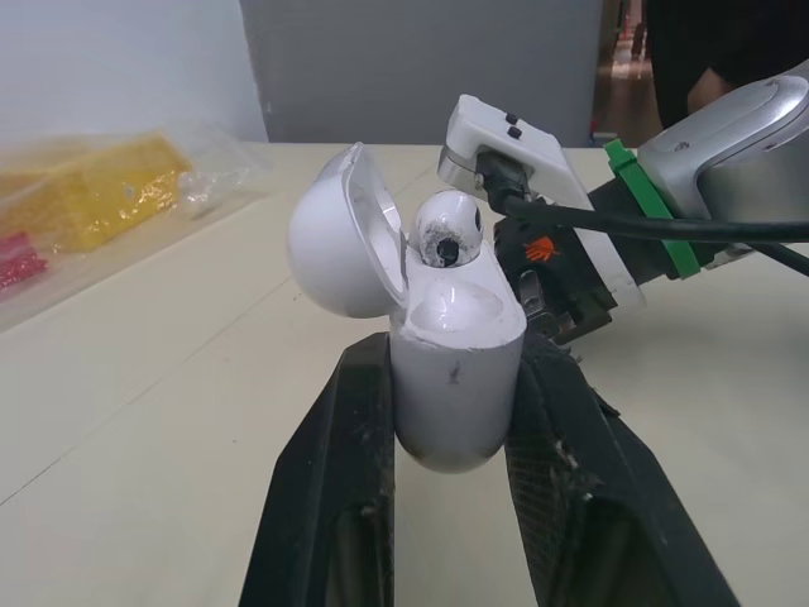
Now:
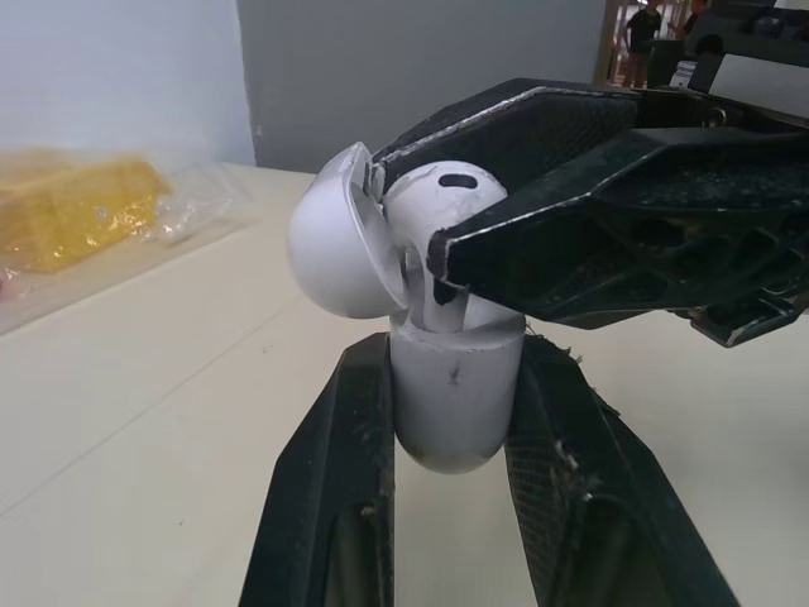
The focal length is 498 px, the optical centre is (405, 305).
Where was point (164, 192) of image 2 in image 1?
[185, 168]
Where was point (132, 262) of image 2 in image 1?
[162, 233]
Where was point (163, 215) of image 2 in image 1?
[187, 187]
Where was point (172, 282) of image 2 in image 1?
[203, 249]
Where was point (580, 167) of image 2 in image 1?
moved
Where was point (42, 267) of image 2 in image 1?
[80, 243]
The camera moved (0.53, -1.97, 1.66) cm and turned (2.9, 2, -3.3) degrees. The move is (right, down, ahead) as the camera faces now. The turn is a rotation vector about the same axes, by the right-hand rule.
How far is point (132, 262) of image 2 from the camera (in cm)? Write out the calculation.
Same point in image 1: (162, 233)
Lens distortion: small
With the camera's turn undone = (162, 233) rotated by (-2.9, -2, 3.3) degrees = (146, 243)
Parallax in y = 243 - 262 = -19 px
Pixels from centre = 243 - 305 = -62 px
Depth = (focal length * move down - pixels from centre * move ahead) / parallax = (498 * (-1.97) - (-62) * 1.66) / (-19) = (-981.06 - (-102.92)) / (-19) = -878.14 / (-19) = 46.2 cm
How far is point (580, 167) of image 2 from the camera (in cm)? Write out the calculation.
Same point in image 1: it moved, so can't triangulate
Depth by eye ≈ 6.7 cm
